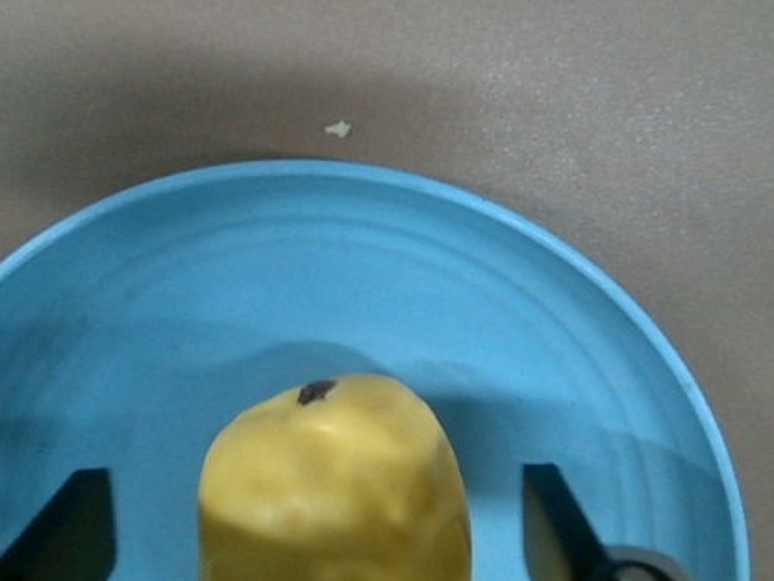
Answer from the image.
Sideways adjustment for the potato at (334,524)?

Right 0.2 inches

